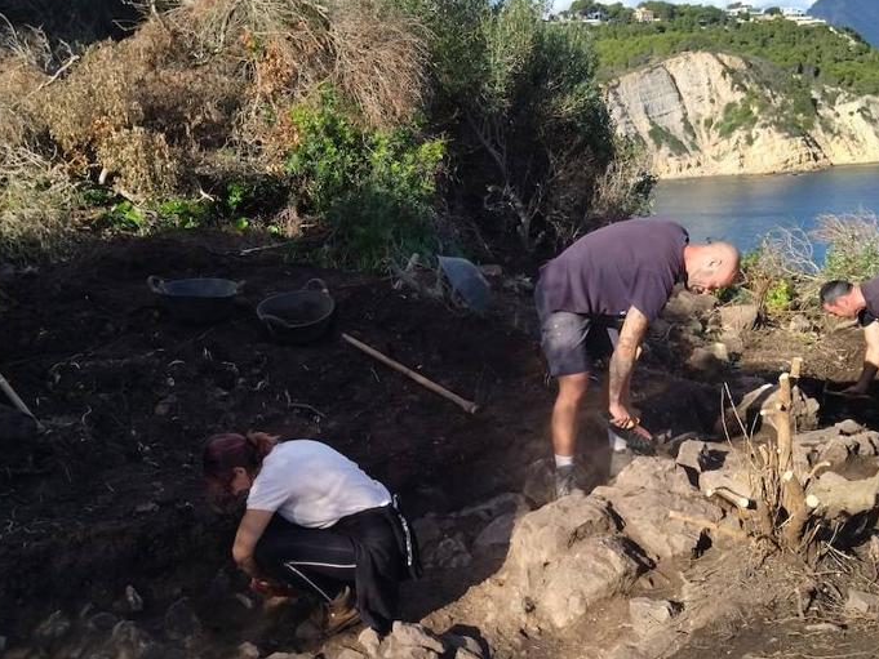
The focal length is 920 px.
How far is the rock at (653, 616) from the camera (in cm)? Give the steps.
Endpoints: (628, 614), (678, 614)
True size ≈ 21.4 cm
Size in the image = 678 − 628 = 50 px
Distance = focal length × true size / size in the image = 920 × 21.4 / 50 = 393.8 cm
